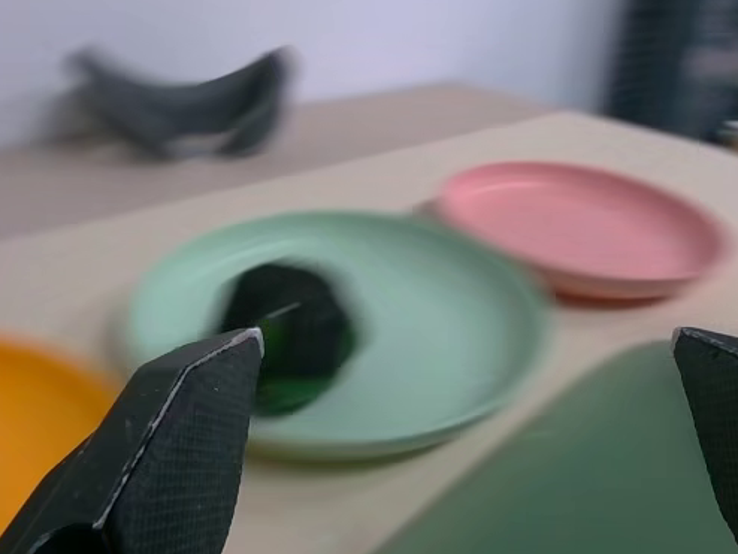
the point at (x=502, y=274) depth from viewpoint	32.0 cm
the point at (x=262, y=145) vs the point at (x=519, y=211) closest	the point at (x=519, y=211)
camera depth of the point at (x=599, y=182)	46.7 cm
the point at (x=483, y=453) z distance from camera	22.5 cm
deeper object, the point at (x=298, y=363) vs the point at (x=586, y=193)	the point at (x=586, y=193)
